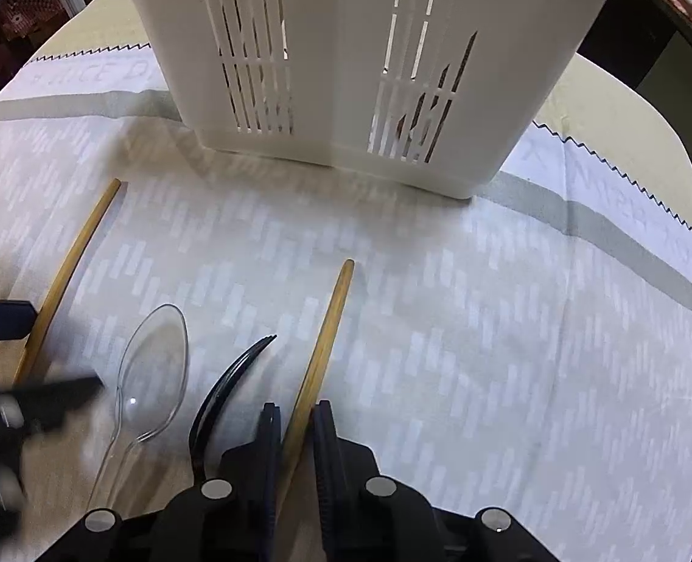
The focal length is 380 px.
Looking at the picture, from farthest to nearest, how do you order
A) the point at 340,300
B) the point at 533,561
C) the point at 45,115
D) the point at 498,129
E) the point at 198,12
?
the point at 45,115, the point at 340,300, the point at 498,129, the point at 198,12, the point at 533,561

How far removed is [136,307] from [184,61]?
3.60 inches

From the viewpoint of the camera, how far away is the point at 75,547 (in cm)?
4.3

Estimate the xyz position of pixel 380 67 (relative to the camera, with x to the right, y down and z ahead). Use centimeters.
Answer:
(1.2, -6.2, 9.6)

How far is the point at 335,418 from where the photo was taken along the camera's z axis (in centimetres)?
11.7

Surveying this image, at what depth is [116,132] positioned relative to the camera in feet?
0.511

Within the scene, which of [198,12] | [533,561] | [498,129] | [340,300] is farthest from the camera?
[340,300]

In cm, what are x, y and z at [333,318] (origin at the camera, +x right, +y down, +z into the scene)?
(-0.4, 1.3, 12.9)

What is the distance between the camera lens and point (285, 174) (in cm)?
14.9

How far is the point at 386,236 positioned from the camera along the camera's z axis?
143 millimetres

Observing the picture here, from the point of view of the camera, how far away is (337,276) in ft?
0.443

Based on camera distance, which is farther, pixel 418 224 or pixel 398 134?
pixel 418 224

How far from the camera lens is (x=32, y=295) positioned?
0.122 meters

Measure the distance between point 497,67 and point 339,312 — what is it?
0.312 ft

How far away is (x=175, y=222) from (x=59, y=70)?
197mm

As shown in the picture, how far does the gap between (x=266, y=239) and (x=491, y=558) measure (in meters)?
0.123

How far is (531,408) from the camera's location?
0.124 m

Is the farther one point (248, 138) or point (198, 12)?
point (248, 138)

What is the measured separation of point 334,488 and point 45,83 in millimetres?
303

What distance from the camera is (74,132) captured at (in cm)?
15.7

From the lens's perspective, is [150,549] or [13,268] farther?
[13,268]

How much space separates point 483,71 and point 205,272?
11.5 centimetres

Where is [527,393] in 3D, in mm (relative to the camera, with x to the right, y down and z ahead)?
(70, 40, 126)
